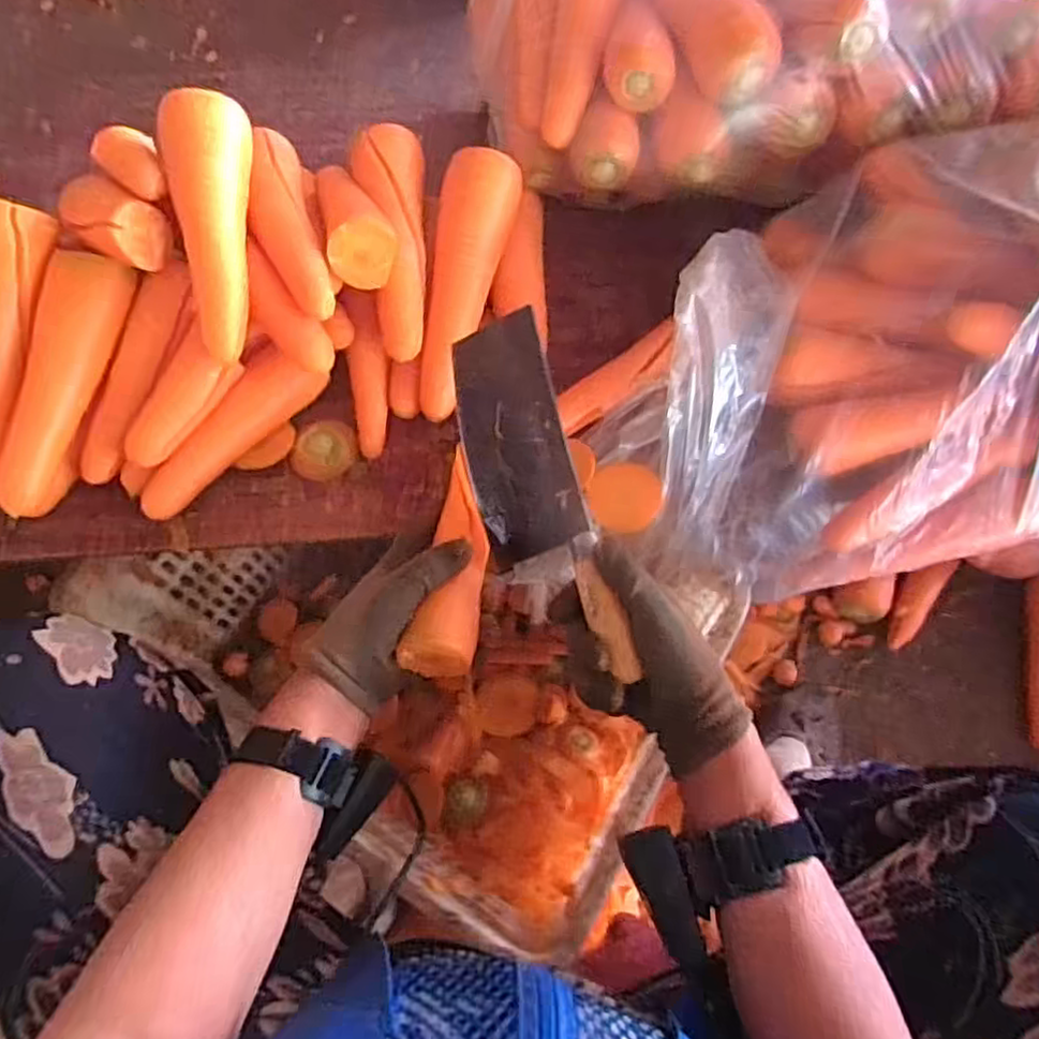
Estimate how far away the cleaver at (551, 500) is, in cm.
50.2
